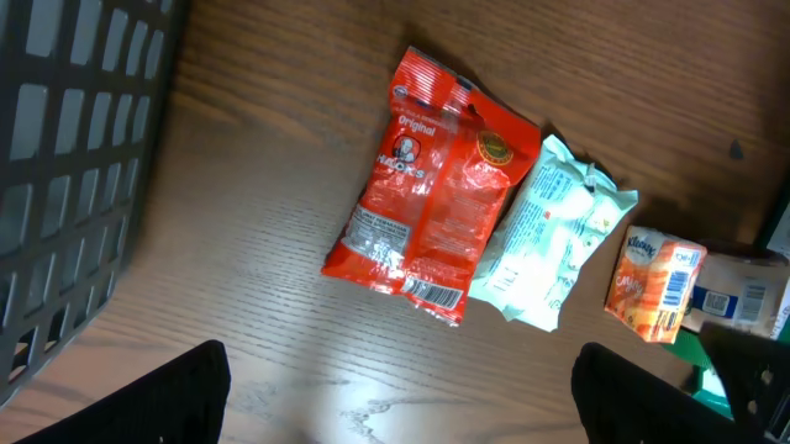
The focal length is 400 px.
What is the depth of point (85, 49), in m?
0.155
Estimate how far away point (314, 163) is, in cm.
28.8
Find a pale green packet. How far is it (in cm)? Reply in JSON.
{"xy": [569, 210], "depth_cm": 28.4}
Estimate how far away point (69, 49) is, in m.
0.146
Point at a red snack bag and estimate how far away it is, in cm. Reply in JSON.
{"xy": [459, 149], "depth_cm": 26.0}
